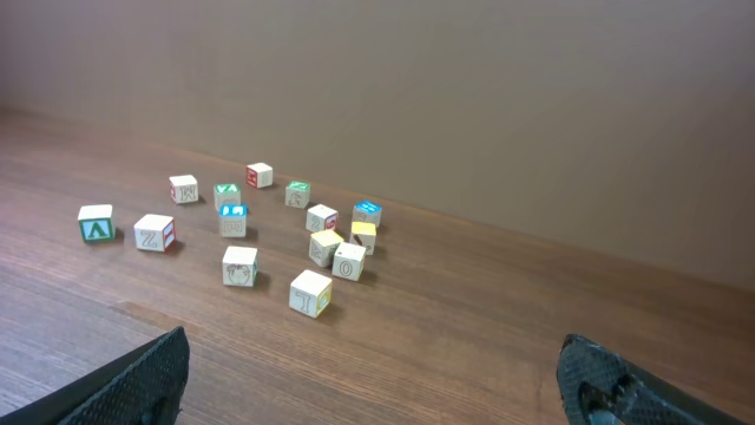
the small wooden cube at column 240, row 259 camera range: 0.39m
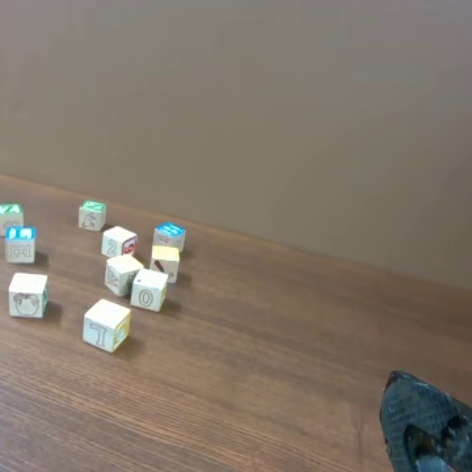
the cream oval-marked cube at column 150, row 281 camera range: 0.42m
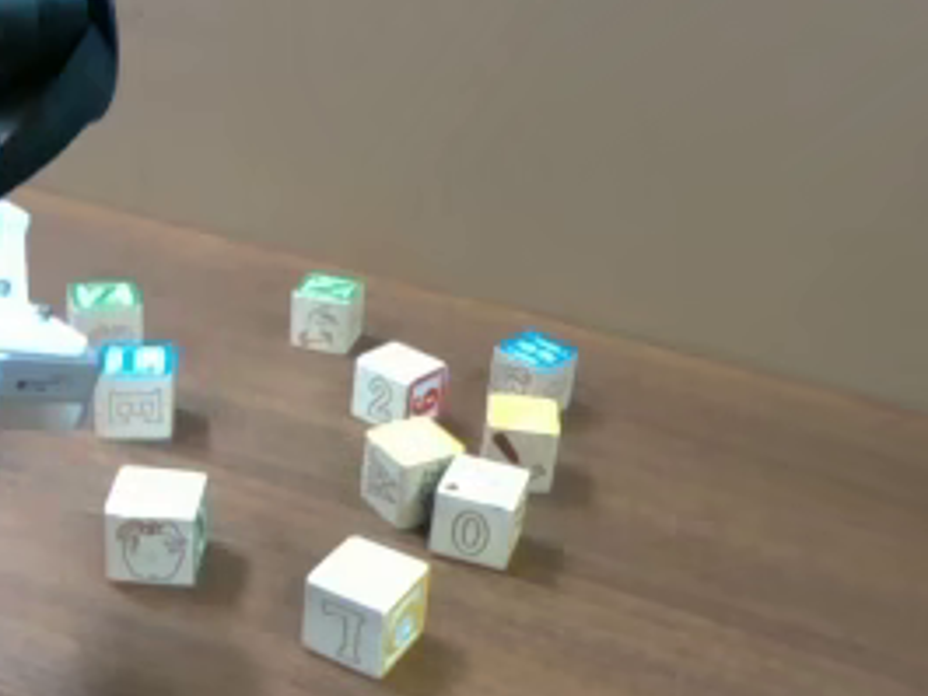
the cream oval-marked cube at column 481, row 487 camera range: 0.42m
